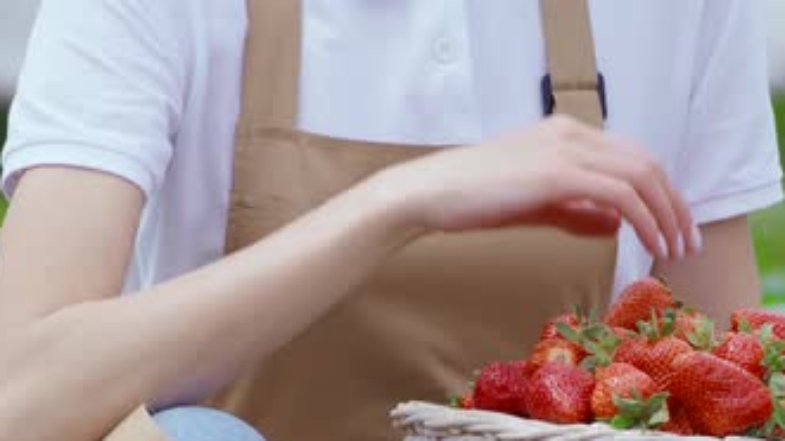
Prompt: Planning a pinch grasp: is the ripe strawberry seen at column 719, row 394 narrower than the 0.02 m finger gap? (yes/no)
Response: No.

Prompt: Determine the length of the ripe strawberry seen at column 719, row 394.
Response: 0.05 m.

